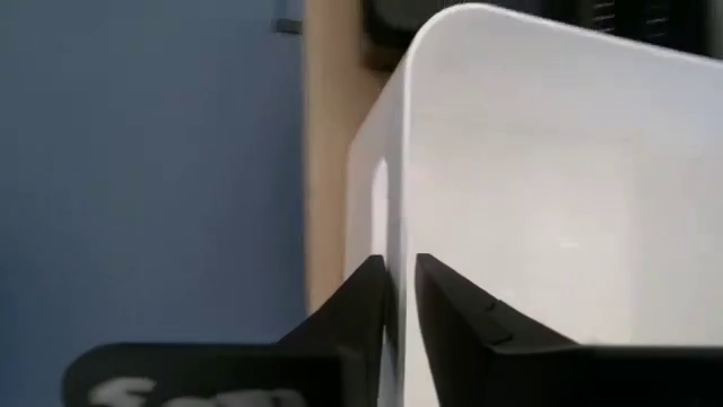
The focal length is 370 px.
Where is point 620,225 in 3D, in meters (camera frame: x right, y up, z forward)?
(0.137, -0.011, 0.193)

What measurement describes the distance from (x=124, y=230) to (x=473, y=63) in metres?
0.271

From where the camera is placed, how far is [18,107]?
259mm

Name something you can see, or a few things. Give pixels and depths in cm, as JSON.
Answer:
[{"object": "side wall", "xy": [398, 244], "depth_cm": 9.6}]

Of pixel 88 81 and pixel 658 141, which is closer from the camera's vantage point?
pixel 658 141

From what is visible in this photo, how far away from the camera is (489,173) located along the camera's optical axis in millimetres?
170

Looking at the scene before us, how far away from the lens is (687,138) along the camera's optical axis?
18.8 cm

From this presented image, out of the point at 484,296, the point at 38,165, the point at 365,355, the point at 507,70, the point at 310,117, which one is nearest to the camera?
the point at 365,355

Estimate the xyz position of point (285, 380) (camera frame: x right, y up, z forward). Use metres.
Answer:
(-0.008, -0.017, 0.035)

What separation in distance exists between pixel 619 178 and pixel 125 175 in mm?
328

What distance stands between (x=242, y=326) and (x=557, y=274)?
0.235m

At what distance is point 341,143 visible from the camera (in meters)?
0.172

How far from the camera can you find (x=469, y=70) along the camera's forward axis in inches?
5.47

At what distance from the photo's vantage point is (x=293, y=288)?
0.310 m

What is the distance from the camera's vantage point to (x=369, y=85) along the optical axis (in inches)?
6.94

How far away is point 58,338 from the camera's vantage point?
0.258 m

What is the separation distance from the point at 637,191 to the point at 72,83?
38.1 centimetres

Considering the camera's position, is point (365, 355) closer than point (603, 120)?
Yes
